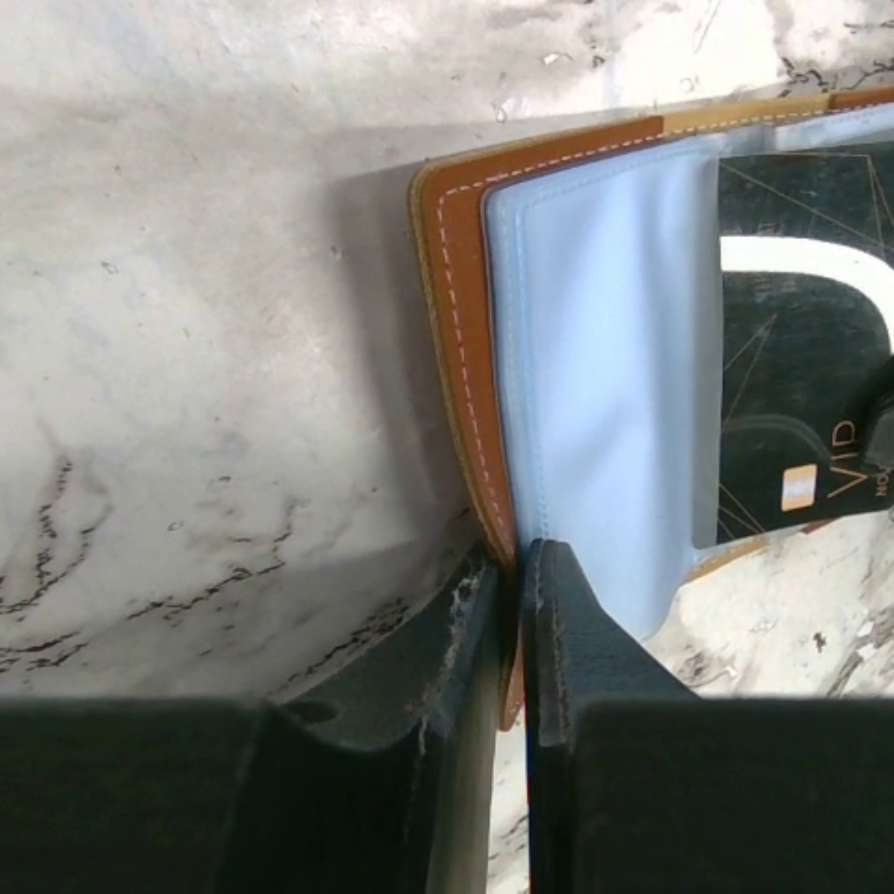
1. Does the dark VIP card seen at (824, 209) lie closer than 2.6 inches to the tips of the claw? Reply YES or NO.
NO
